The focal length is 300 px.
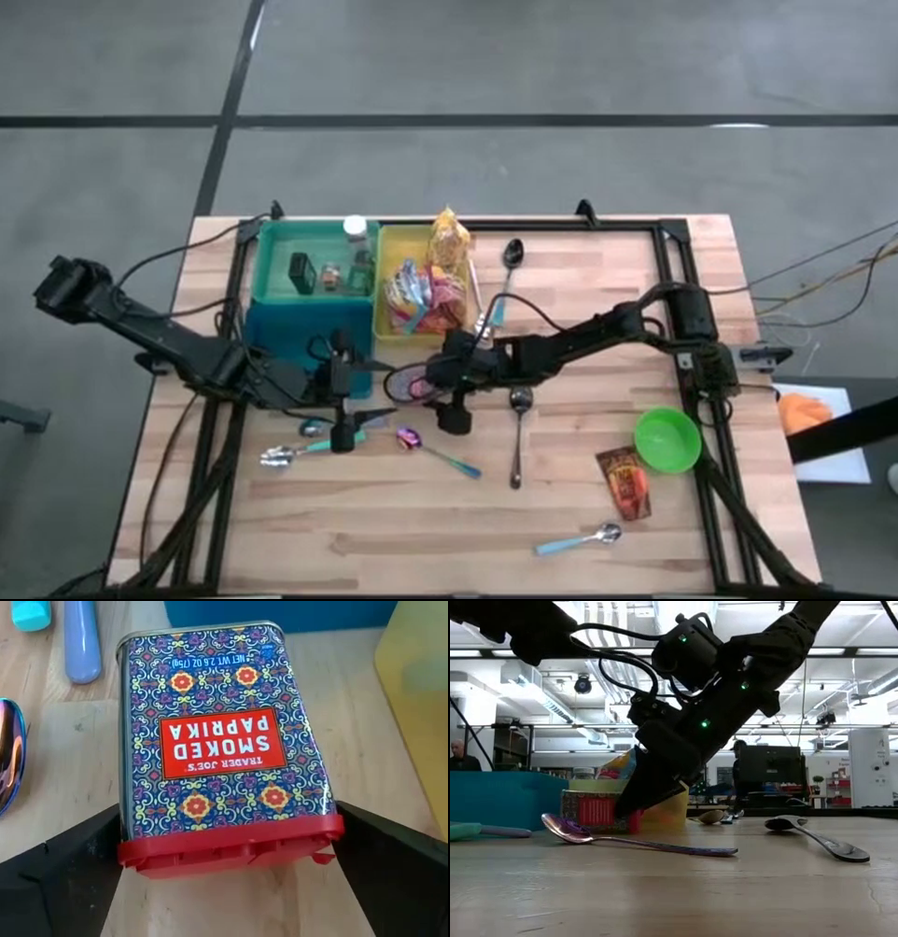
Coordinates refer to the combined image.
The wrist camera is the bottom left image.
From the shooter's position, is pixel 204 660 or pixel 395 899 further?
pixel 204 660

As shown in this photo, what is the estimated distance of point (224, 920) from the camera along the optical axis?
0.378 ft

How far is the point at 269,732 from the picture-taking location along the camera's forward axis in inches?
3.51

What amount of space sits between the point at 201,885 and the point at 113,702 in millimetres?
97

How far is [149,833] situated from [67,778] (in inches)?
3.02

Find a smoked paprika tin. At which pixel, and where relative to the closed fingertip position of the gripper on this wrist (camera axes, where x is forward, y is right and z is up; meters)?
[223, 741], offset (-0.023, -0.005, 0.026)

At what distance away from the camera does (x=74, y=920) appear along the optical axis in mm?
67

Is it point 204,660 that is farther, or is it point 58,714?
point 58,714

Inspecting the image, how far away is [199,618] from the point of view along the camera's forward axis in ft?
0.51

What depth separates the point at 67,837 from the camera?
0.08m

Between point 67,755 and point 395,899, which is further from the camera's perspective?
point 67,755

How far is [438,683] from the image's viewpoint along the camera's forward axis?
11.6 cm

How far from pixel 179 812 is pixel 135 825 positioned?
0.01 m

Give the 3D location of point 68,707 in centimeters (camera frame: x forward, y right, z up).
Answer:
(14.6, -7.7, 3.0)

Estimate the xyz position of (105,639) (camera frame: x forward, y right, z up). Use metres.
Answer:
(0.164, -0.066, 0.072)

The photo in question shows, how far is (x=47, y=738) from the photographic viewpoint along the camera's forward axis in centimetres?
13.9

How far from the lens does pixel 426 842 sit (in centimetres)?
7.6

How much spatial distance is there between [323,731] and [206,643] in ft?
0.25
